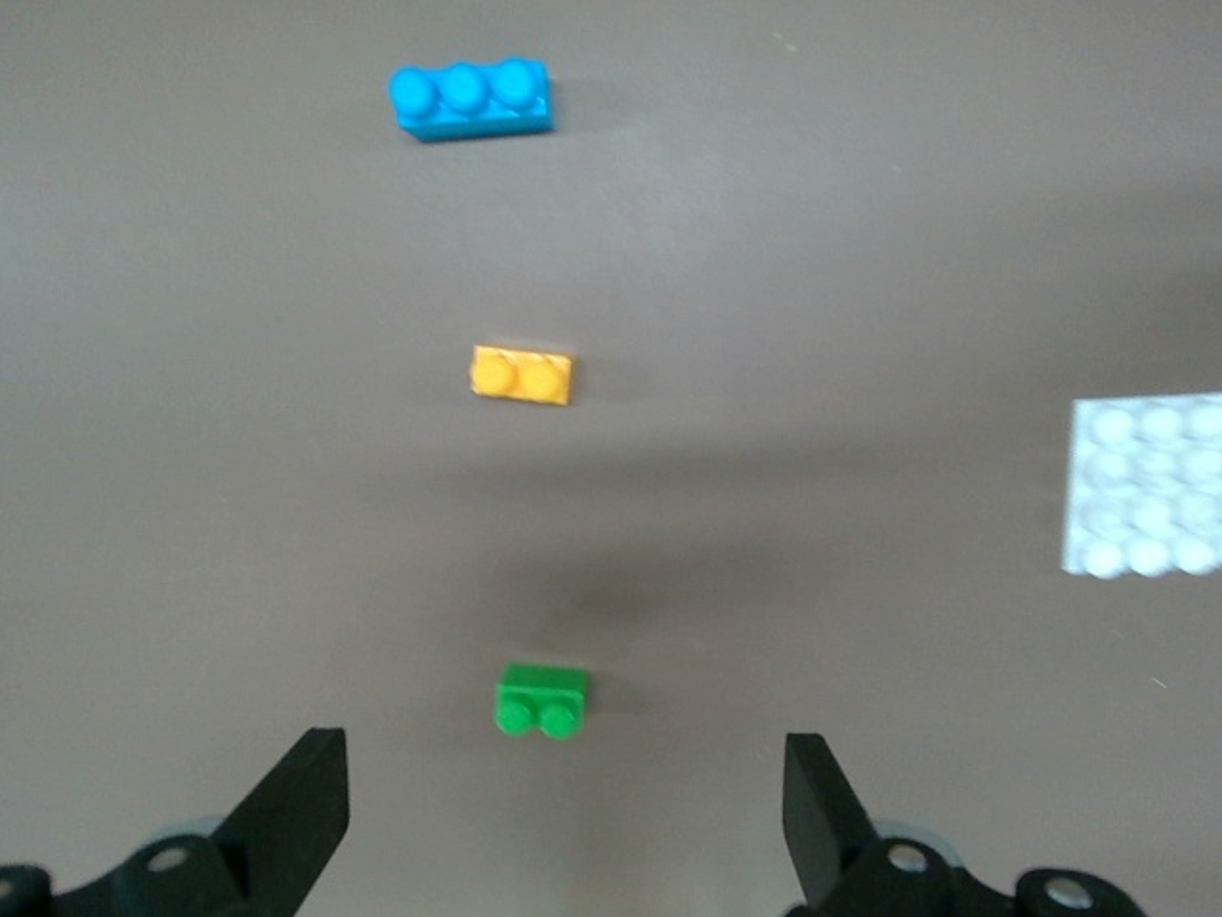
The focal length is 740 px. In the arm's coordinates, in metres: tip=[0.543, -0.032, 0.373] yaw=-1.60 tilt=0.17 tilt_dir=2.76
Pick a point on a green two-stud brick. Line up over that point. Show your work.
Green two-stud brick: at (537, 696)
Going straight down, the gripper lands at: (632, 425)
Offset right in the picture ≈ -0.070 m
Offset up in the picture ≈ -0.189 m
Picture right, in the arm's axes = (cos(yaw), sin(yaw)) = (cos(-1.60), sin(-1.60)) = (-0.029, -1.000)
Picture up, in the arm's axes = (-sin(yaw), cos(yaw)) = (1.000, -0.029)
Move = offset right × picture right + offset up × picture up = -0.070 × (-0.029, -1.000) + (-0.189) × (1.000, -0.029) = (-0.187, 0.075) m
Target = tip + move = (0.543, -0.032) + (-0.187, 0.075) = (0.356, 0.043) m
Distance to move = √((-0.187)² + 0.075²) = 0.201 m
Lined up before moving (within 0.02 m)? 0.201 ≥ 0.02, so no
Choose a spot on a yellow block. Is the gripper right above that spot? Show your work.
Yellow block: at (503, 373)
Going straight down, the gripper lands at: (632, 425)
Offset right in the picture ≈ -0.083 m
Offset up in the picture ≈ 0.044 m
Picture right, in the arm's axes = (cos(yaw), sin(yaw)) = (cos(-1.60), sin(-1.60)) = (-0.029, -1.000)
Picture up, in the arm's axes = (-sin(yaw), cos(yaw)) = (1.000, -0.029)
Move = offset right × picture right + offset up × picture up = -0.083 × (-0.029, -1.000) + 0.044 × (1.000, -0.029) = (0.046, 0.082) m
Target = tip + move = (0.543, -0.032) + (0.046, 0.082) = (0.589, 0.050) m
Distance to move = √(0.046² + 0.082²) = 0.094 m
Lined up (within 0.02 m)? 0.094 ≥ 0.02, so no
